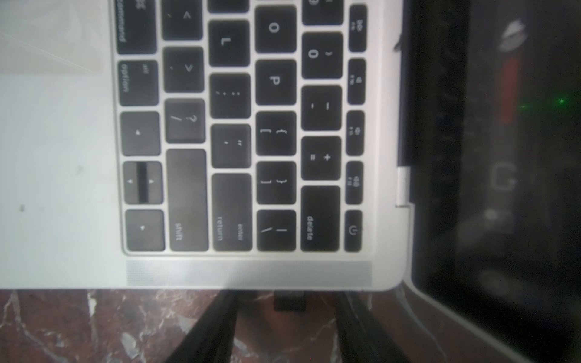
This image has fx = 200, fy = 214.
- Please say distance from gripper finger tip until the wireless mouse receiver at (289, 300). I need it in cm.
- 0.6 cm from the fingertips.
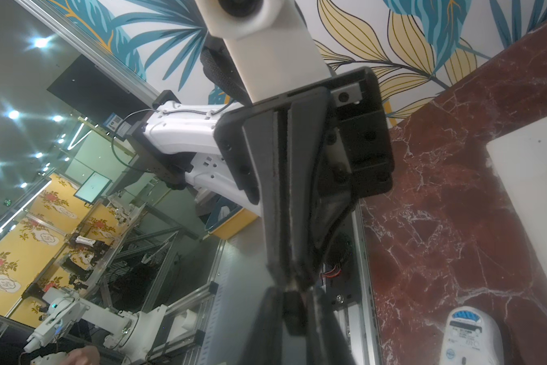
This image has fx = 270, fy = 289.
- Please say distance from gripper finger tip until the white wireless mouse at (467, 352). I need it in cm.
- 32.3 cm from the fingertips.
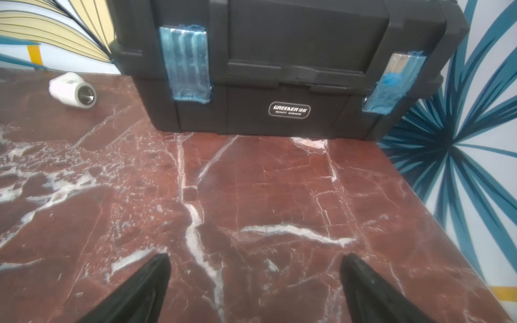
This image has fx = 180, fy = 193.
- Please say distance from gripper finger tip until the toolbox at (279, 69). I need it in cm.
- 19.3 cm from the fingertips.
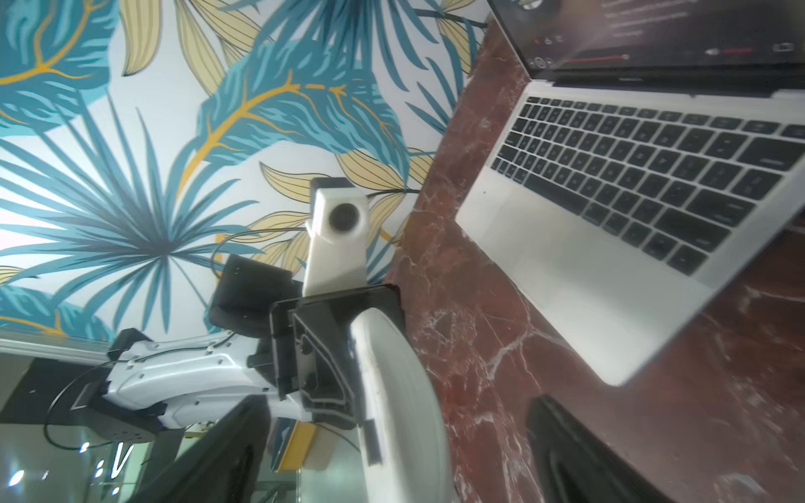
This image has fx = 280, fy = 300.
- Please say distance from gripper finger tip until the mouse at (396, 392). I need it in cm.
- 2.2 cm from the fingertips.
